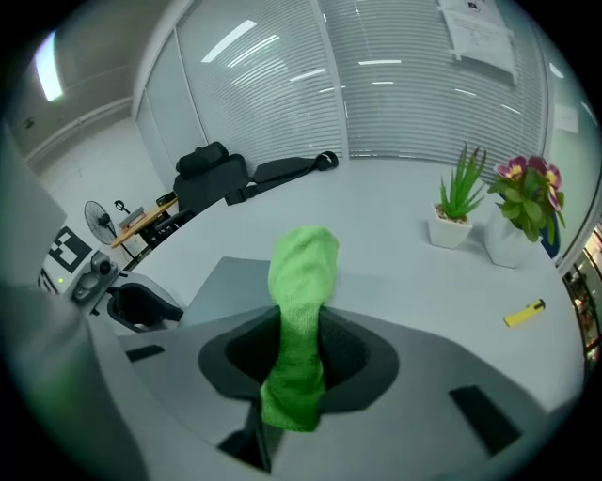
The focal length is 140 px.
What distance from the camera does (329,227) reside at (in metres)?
0.237

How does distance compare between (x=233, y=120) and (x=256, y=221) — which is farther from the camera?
(x=233, y=120)

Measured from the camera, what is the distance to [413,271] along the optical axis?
13.8 centimetres

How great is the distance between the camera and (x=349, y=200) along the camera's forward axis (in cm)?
29.8

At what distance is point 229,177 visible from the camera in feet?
2.886

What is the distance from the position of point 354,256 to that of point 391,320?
89mm

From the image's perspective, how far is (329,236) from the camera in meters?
0.119

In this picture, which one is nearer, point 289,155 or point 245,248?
point 245,248

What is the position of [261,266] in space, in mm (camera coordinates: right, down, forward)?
(-52, 38, 181)

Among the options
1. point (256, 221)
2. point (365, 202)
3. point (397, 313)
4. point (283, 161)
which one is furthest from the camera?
point (283, 161)

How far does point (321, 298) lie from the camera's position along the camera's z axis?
0.324 feet

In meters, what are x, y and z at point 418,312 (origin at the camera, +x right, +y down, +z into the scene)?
(0.114, 0.072, 0.104)

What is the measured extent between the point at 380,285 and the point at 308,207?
0.222 m

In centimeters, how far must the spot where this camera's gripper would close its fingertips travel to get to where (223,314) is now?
8.8

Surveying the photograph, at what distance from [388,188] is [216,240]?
428mm

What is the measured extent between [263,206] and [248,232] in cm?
11.8

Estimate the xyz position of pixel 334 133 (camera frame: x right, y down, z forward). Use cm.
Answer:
(16.4, -50.0, 58.3)

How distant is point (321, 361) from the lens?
86 mm

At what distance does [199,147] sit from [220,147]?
313 millimetres

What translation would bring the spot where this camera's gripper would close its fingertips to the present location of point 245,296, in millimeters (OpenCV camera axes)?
(-56, 14, 43)

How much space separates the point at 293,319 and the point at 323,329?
2.1 centimetres

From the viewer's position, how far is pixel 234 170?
0.878m

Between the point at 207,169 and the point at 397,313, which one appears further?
the point at 207,169

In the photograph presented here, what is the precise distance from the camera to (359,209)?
26.1cm

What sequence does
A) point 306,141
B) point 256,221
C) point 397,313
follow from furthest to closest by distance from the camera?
point 306,141 > point 256,221 > point 397,313

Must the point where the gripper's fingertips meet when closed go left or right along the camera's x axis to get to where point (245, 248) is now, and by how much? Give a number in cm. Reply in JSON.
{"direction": "left", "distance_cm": 9.1}

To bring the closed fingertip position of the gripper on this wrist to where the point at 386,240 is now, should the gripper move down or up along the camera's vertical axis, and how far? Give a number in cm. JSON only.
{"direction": "up", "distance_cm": 4.8}
